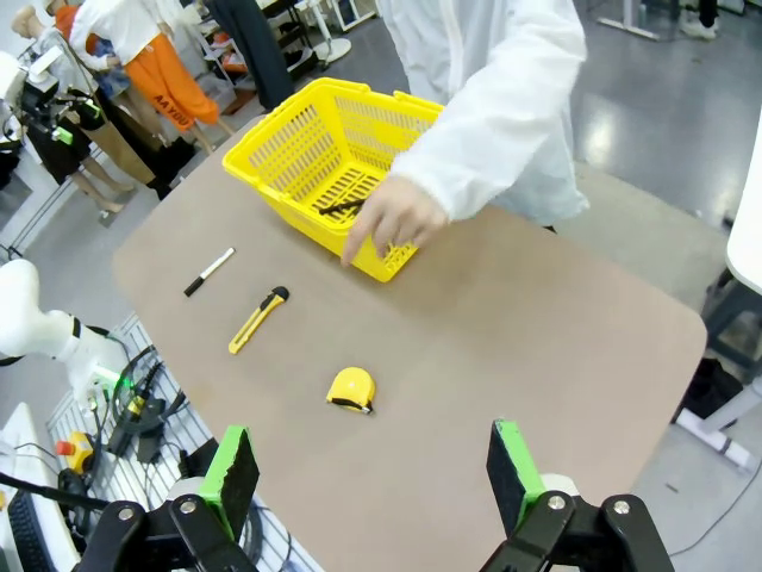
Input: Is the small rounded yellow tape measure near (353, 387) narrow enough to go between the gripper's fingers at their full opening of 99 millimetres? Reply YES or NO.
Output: YES
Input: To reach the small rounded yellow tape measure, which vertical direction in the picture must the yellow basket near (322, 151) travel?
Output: down
